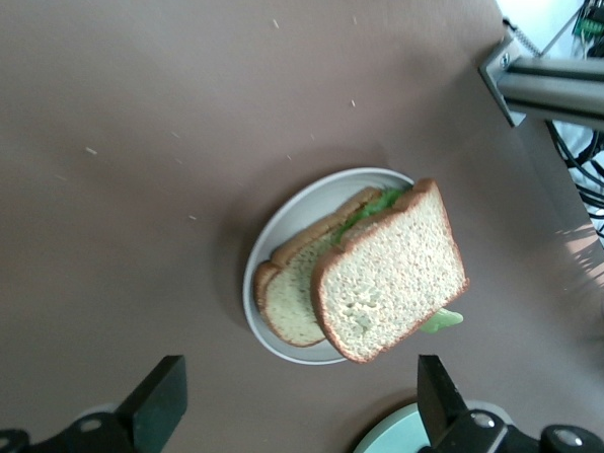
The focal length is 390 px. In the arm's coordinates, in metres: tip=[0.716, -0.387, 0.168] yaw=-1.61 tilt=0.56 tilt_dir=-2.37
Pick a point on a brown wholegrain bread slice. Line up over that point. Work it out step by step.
Brown wholegrain bread slice: at (395, 270)
Where the gripper would land: (221, 206)
Gap right in the image ≈ 0.124 m
Gap up in the image ≈ -0.060 m
Image right, in the arm's axes = (cos(yaw), sin(yaw)) = (cos(-1.61), sin(-1.61)) = (-0.039, -0.999)
Image up, in the arm's axes = (-sin(yaw), cos(yaw)) = (0.999, -0.039)
Move = gap right * image right + gap up * image up = 0.124 * (-0.039, -0.999) + (-0.060) * (0.999, -0.039) = (-0.065, -0.122) m
New position = tip + move = (0.716, -0.387) + (-0.065, -0.122) = (0.651, -0.509) m
Length of the move = sqrt((-0.065)^2 + (-0.122)^2) = 0.138 m
Lined up to begin with (within 0.02 m)? 0.138 >= 0.02, so no
